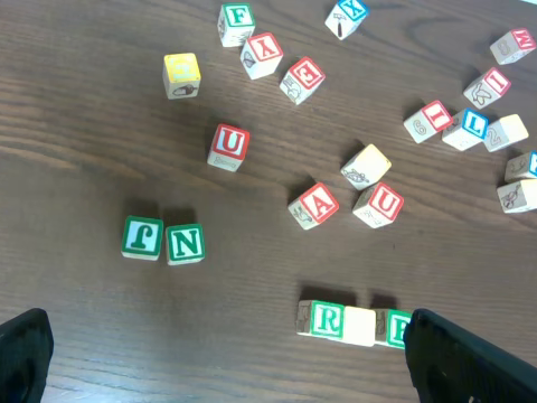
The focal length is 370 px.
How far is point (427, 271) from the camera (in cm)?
37.1
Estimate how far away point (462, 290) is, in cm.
37.4
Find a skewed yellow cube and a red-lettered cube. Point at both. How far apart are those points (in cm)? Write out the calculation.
Skewed yellow cube: pixel (181, 72), depth ≈ 34.1 cm
Red-lettered cube: pixel (313, 207), depth ≈ 33.1 cm
Difference across the image ≈ 17.5 cm
Depth difference = 34.1 − 33.1 = 1.0 cm
Total distance = √(difference across the image² + depth difference²) = √(17.5² + 1.0²) = 17.5 cm
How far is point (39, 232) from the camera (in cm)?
30.6
